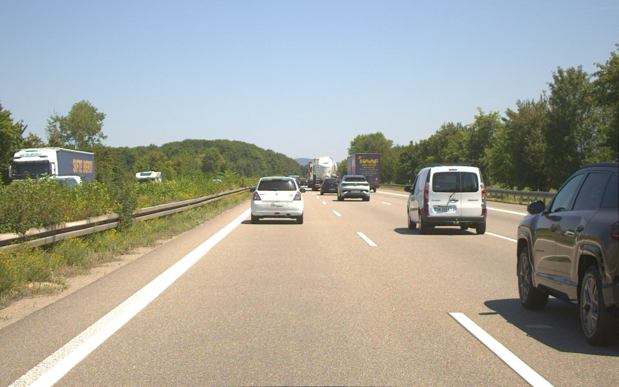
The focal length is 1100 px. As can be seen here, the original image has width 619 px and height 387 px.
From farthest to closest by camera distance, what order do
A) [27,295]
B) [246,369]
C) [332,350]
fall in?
[27,295] > [332,350] > [246,369]

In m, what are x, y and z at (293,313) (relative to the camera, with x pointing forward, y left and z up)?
(12.36, 0.16, -1.38)

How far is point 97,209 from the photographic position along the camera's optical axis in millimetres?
20516

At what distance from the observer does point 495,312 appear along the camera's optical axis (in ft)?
41.3

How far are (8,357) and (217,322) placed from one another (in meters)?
2.86

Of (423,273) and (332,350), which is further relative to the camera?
(423,273)

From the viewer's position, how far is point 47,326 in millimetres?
11104

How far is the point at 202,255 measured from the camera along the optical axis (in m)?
20.9

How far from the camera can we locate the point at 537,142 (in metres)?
77.8

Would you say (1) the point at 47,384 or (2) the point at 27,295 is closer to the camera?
(1) the point at 47,384

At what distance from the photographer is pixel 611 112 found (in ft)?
219

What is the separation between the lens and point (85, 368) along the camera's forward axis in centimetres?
876

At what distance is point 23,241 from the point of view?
15751mm

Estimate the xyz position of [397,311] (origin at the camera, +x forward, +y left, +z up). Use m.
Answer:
(12.60, -1.03, -1.38)

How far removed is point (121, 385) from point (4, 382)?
90cm

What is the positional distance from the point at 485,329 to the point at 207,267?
7978mm

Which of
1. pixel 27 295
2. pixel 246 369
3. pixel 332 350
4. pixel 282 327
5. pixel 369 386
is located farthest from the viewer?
pixel 27 295

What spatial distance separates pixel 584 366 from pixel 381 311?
12.6 feet

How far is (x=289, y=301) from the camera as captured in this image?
538 inches

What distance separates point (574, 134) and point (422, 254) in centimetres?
4872

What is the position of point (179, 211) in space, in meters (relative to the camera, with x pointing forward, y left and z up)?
(31.32, 3.62, -0.61)

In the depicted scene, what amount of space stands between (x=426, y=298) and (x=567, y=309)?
2931 millimetres

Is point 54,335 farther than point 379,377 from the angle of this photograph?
Yes
